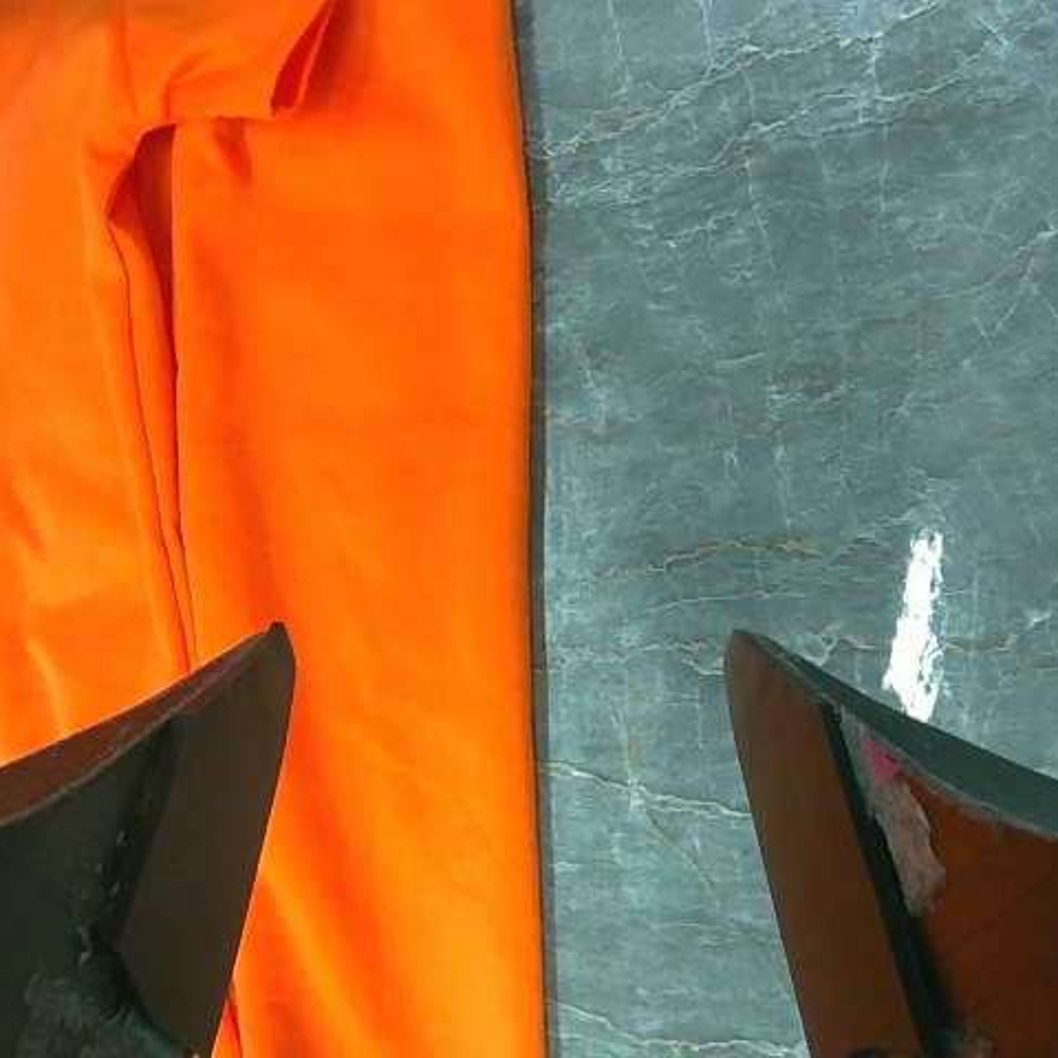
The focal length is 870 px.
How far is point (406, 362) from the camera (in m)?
0.24
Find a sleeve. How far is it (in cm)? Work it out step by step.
Location: (201, 56)
Edge pixels: (128, 61), (314, 61)
Apparent span = 314 - 128 = 186 px
Real span ~ 5.3 cm
Depth = focal length * real span / apparent span = 870 * 5.3 / 186 = 24.8 cm
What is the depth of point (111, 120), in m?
0.24
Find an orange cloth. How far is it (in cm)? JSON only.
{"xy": [230, 225], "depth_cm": 25.4}
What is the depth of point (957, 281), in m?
0.20
